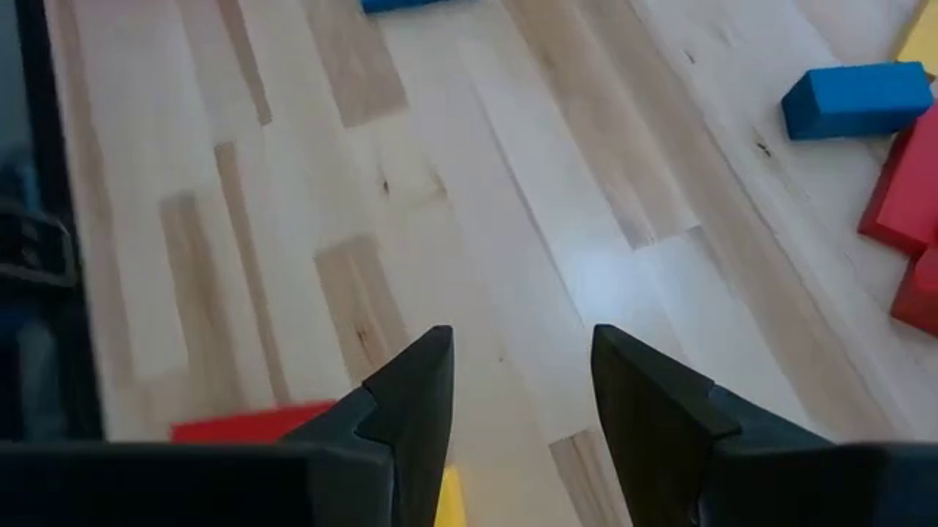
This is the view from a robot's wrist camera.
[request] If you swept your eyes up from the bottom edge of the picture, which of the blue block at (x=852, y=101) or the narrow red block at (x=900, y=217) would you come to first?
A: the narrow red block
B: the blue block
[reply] A
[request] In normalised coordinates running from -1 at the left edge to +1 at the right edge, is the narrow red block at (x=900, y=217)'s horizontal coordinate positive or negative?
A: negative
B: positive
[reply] B
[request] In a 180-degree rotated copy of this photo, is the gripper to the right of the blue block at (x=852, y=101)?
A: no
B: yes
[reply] B
